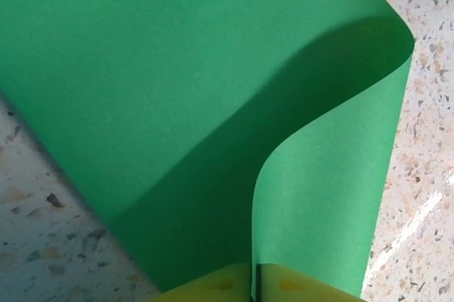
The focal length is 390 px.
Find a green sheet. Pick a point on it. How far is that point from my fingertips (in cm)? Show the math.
Where the fingertips would meet: pixel (256, 283), depth ≈ 9.3 cm
Green sheet: pixel (202, 96), depth ≈ 9.0 cm
Ahead = object depth − fingertip depth = 9.0 − 9.3 = -0.3 cm
Right of the fingertips ≈ -1.3 cm
Down from the fingertips ≈ -4.5 cm
Straight-line distance = √(ahead² + right² + down²) = √((-0.3)² + (-1.3)² + (-4.5)²) = 4.7 cm
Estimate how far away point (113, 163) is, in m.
0.083
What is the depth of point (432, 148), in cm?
13.3
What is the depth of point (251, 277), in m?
0.080
